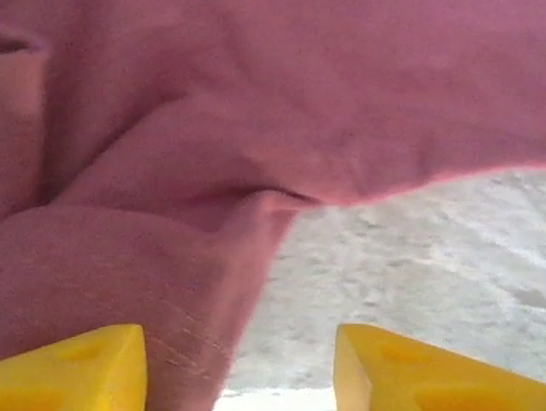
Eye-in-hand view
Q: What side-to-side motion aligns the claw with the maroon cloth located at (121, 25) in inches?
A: left 1.1 inches
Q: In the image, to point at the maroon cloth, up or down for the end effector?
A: up
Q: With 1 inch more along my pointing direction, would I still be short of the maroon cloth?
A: yes
